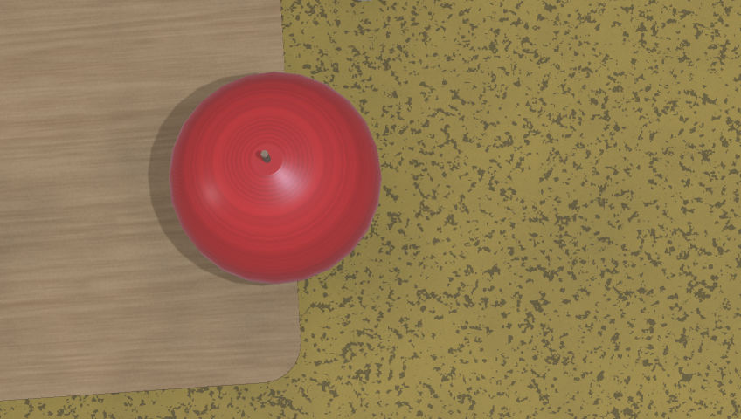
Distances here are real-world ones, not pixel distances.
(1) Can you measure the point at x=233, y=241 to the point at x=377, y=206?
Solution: about 6 cm
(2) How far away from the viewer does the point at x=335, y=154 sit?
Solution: about 106 cm
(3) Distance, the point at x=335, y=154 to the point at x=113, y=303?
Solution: about 11 cm
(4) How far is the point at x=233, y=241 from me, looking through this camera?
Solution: about 106 cm
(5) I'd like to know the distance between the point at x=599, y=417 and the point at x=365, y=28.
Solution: about 17 cm
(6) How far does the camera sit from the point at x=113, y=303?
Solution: about 112 cm
